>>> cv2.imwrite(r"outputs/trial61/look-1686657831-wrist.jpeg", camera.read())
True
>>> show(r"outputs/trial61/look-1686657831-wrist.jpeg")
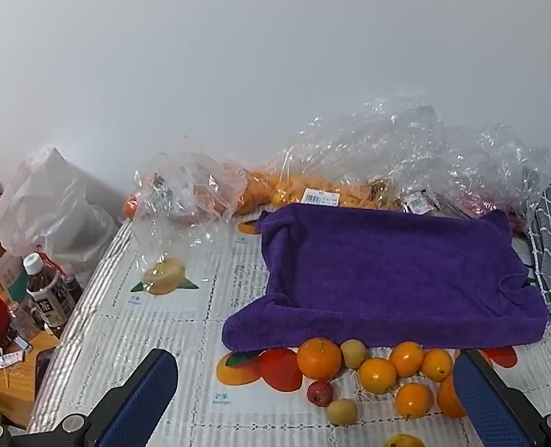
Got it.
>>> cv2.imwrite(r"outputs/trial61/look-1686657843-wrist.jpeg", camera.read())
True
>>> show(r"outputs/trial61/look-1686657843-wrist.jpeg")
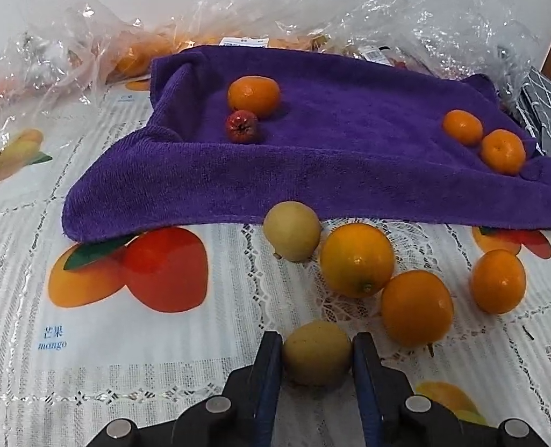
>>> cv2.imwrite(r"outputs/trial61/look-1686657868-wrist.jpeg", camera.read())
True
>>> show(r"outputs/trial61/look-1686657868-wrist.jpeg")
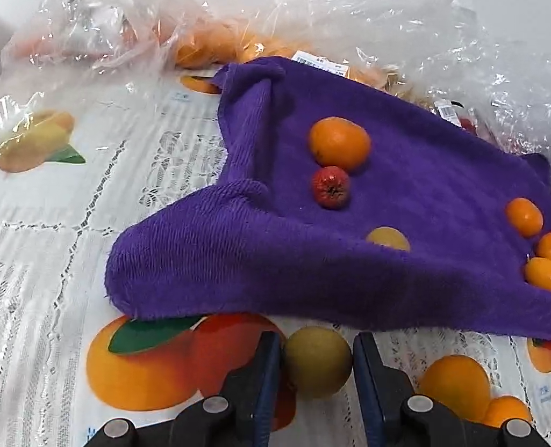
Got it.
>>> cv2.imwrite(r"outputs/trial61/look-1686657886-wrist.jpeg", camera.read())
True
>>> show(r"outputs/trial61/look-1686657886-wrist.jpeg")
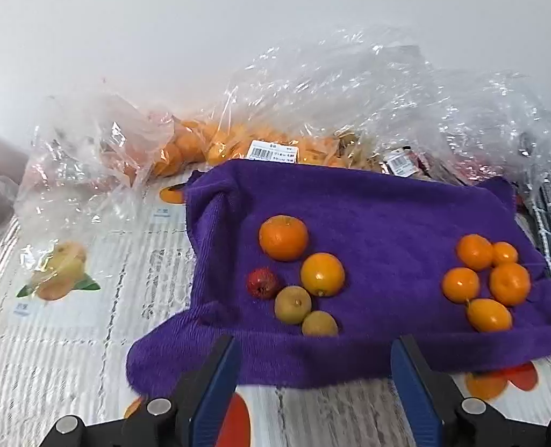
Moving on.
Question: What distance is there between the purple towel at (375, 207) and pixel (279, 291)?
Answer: approx. 6.4 inches

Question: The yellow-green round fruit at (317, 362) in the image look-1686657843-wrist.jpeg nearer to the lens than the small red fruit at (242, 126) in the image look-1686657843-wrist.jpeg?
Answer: yep

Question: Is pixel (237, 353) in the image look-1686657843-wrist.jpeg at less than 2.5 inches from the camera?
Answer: nope

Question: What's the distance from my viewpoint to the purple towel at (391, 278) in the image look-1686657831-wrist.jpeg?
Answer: approx. 15.5 inches

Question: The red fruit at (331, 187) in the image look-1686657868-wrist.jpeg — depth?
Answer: approx. 7.1 inches

